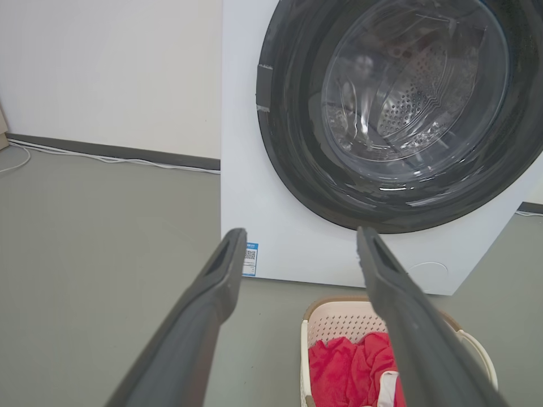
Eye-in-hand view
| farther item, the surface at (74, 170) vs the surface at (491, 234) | The surface at (74, 170) |
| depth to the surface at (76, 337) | 54 centimeters |
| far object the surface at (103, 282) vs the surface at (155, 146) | The surface at (155, 146) |
